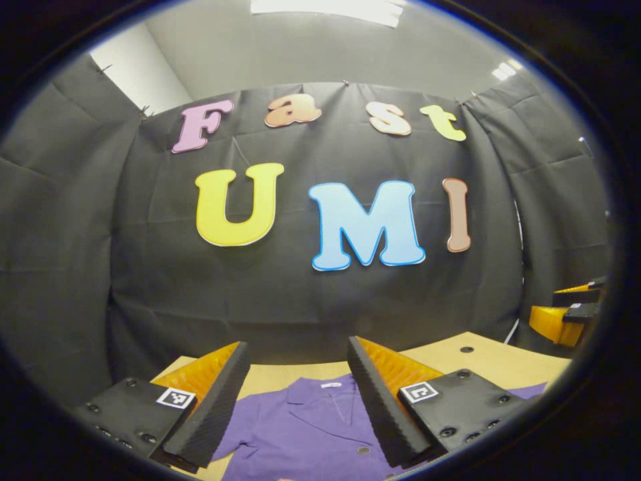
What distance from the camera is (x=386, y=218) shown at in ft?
2.257

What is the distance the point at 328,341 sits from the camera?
2.137ft

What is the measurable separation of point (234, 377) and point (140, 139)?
4.515 ft

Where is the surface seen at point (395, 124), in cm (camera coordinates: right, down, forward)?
(35.0, -57.6, 77.5)

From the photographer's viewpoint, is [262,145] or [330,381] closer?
[330,381]

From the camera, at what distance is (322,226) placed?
0.679 m

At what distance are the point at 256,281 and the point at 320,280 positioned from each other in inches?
8.24

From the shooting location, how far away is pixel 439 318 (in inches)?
27.86

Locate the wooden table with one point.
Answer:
(487,364)

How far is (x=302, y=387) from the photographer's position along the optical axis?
0.466 m

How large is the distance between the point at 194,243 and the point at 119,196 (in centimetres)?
59.2

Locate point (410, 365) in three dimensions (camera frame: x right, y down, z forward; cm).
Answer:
(5.4, 7.9, 9.5)

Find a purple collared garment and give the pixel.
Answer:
(307, 427)

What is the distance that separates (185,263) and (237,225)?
0.250m

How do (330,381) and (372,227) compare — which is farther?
(372,227)

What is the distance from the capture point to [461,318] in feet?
2.372

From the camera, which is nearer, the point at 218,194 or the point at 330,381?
the point at 330,381

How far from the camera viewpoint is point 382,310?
2.200ft

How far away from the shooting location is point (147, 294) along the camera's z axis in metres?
0.607
